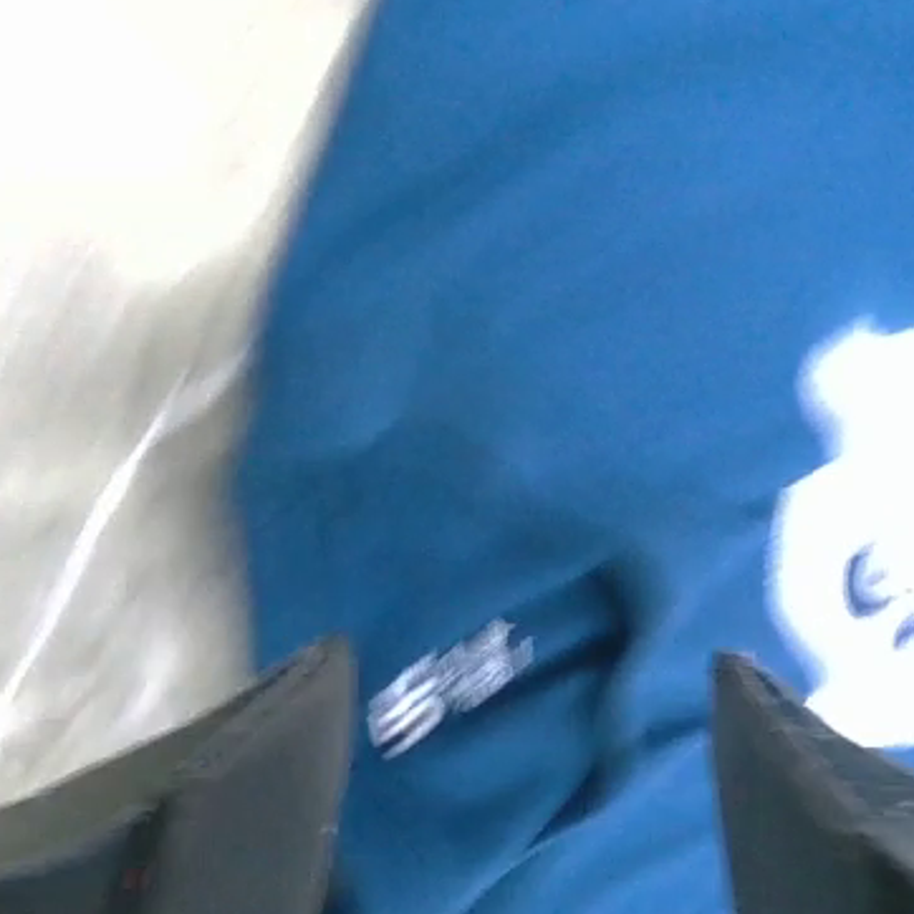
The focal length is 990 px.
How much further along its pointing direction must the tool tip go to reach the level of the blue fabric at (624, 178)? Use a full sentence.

Counting only the direction the gripper points, the blue fabric is ahead of the jaw tips by 13.0 centimetres.

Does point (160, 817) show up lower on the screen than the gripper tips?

Yes.

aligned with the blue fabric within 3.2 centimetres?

Yes

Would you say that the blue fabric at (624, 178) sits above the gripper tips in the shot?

Yes.

